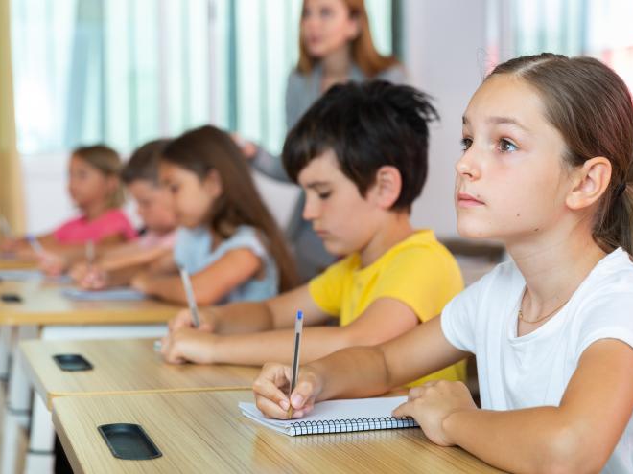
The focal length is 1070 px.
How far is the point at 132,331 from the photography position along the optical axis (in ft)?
7.48

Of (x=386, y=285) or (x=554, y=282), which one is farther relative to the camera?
(x=386, y=285)

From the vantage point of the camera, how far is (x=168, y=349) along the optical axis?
165cm

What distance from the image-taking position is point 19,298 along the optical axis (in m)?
2.52

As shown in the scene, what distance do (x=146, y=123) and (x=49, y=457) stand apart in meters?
2.73

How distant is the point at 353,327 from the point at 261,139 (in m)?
3.16

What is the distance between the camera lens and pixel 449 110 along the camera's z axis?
15.9 ft

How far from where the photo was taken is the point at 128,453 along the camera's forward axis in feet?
3.54

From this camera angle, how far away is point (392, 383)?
143 centimetres

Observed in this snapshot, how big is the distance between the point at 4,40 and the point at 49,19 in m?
0.24

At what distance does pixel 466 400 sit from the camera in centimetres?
118

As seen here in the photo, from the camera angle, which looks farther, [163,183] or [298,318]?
[163,183]

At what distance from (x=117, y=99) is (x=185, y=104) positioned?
291mm

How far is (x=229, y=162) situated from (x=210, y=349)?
1232 millimetres

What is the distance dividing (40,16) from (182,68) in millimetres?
622

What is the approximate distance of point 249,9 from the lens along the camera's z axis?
4.68 meters

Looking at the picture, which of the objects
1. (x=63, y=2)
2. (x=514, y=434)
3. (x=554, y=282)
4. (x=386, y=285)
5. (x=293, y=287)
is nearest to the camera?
(x=514, y=434)

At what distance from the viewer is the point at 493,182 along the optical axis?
3.86 feet

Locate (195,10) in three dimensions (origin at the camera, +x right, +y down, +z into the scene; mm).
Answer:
(-524, -982, 4612)

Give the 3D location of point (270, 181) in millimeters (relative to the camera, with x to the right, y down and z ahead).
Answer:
(-200, -245, 4698)

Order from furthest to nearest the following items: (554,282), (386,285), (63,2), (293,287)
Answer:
(63,2) → (293,287) → (386,285) → (554,282)

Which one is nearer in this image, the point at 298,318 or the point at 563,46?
the point at 298,318

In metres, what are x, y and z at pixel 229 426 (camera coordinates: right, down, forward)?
(-0.10, 0.21, 1.20)
